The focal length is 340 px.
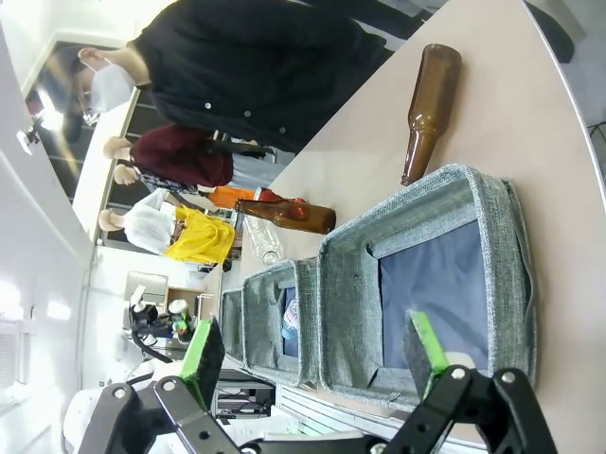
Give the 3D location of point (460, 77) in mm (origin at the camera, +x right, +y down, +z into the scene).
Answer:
(210, -211, 391)

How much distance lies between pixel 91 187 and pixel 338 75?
5.688m

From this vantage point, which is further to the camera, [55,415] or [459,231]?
[55,415]

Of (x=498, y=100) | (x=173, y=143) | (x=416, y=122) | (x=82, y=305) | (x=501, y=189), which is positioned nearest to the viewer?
(x=501, y=189)

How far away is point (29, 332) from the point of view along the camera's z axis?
2.564 m

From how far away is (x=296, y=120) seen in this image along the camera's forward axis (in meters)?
0.853

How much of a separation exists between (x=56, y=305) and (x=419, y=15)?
15.205 ft

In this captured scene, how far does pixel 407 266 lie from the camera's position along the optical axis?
1.461 ft

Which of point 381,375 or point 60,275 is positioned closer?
point 381,375

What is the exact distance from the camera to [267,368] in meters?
0.756

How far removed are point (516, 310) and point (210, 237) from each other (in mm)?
2726

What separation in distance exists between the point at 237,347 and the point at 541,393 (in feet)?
3.227

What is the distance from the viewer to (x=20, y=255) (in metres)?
2.366

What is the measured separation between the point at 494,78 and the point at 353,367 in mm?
433

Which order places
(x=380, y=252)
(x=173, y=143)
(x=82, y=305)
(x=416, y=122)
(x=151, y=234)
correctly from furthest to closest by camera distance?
(x=82, y=305)
(x=151, y=234)
(x=173, y=143)
(x=380, y=252)
(x=416, y=122)

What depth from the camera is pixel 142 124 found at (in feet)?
18.548

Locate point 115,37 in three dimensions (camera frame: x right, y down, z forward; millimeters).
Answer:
(-2490, -2612, 3506)

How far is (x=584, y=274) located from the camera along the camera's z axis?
225mm

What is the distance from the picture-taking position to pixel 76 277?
4.317 metres

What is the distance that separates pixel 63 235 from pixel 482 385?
4.718 m

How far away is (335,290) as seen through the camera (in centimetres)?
50.3

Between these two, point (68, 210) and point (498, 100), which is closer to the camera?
point (498, 100)

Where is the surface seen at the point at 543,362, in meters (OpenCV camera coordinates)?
(0.224, 0.120, 0.246)
